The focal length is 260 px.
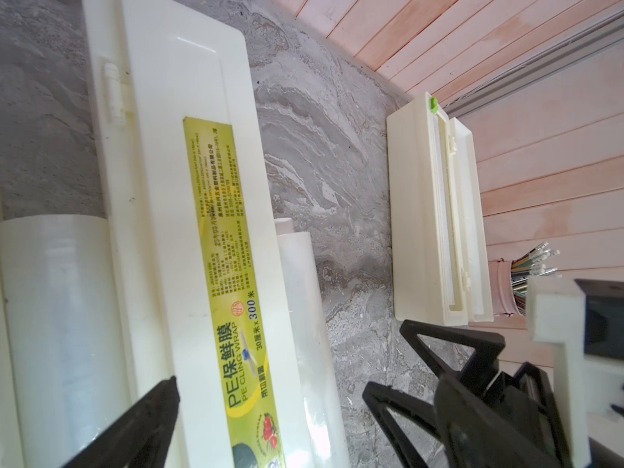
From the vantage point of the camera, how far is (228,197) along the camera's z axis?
0.154 m

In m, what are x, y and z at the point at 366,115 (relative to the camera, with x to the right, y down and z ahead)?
(0.089, -0.181, 0.437)

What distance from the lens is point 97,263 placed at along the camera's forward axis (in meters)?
0.148

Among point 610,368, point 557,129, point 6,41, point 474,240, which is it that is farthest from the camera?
point 557,129

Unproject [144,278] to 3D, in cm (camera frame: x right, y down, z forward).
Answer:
(-8.4, 2.1, 12.9)

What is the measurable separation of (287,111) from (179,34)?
0.596 ft

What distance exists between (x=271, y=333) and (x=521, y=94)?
0.729m

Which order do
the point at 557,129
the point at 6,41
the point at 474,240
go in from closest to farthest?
1. the point at 6,41
2. the point at 474,240
3. the point at 557,129

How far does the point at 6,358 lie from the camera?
0.352 feet

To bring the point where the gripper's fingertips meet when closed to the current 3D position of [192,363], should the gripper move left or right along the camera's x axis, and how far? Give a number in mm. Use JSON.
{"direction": "left", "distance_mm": 58}

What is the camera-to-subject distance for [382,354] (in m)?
0.369

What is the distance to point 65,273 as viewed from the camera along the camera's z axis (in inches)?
5.31

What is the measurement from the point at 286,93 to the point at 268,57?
1.63 inches

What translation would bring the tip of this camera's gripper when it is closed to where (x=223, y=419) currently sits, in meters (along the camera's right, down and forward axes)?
(-0.044, 0.039, 0.041)

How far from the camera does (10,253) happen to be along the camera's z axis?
126 millimetres

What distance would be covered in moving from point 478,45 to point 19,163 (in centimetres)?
66.4

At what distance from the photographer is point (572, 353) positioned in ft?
0.415

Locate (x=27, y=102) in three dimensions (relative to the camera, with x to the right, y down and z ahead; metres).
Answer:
(-0.187, -0.081, 0.168)

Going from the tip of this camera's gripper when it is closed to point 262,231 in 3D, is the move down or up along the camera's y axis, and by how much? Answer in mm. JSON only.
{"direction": "up", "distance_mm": 54}

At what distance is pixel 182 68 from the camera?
5.74 inches

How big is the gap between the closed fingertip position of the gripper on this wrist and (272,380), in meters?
0.072

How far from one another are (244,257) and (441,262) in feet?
1.031

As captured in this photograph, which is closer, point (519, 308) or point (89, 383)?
point (89, 383)

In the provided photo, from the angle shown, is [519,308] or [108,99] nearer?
[108,99]

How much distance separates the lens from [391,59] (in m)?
0.500

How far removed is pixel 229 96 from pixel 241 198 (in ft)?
0.200

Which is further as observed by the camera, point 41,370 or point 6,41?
point 6,41
